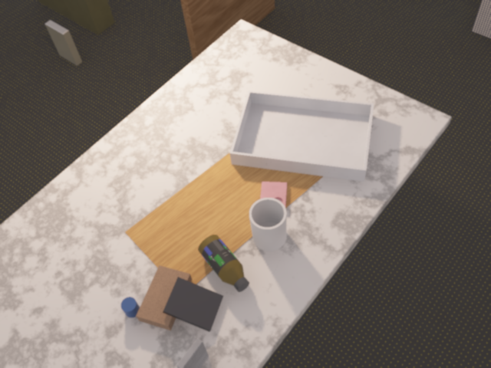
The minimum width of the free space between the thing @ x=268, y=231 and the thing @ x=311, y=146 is 14 centimetres.
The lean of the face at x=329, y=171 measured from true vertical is 0°.
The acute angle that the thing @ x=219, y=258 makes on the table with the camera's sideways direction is 53°.
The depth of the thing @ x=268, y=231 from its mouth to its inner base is 9 centimetres.
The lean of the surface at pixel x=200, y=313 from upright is 70°.
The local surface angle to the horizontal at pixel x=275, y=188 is 0°.
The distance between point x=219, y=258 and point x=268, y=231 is 11 centimetres.
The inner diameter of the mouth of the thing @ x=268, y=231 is 7 centimetres.
